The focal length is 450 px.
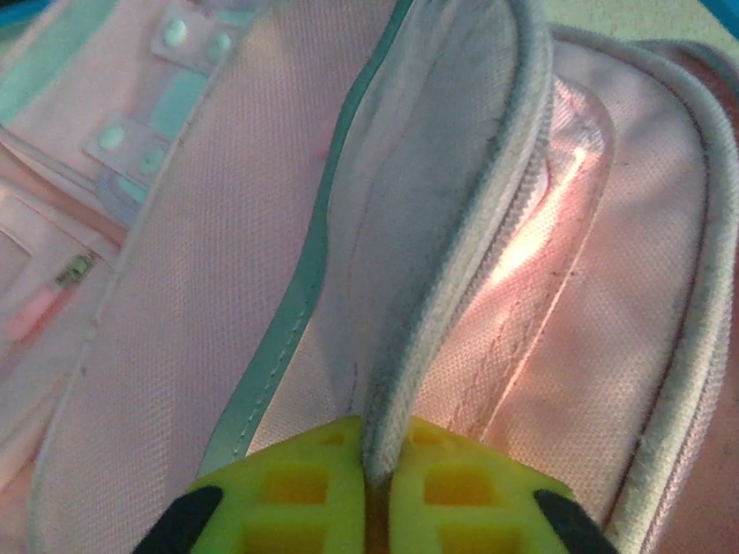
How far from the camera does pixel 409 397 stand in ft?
0.231

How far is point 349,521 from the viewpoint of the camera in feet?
0.184

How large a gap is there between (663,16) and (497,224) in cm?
48.0

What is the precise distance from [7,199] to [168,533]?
23.3 cm

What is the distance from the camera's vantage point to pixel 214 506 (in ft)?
0.194

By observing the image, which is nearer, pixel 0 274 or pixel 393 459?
pixel 393 459

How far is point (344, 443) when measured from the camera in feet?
0.251

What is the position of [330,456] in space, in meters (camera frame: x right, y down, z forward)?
(-0.006, 0.029, 0.072)

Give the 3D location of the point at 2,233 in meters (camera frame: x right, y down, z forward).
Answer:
(-0.174, -0.020, 0.211)

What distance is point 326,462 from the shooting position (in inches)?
2.79

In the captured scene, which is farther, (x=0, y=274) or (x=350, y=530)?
(x=0, y=274)

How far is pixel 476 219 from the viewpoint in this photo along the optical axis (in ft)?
0.233

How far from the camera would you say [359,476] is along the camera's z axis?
66 mm

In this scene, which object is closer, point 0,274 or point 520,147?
point 520,147

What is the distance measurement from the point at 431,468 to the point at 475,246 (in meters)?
0.035

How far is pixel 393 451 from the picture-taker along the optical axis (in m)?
0.071
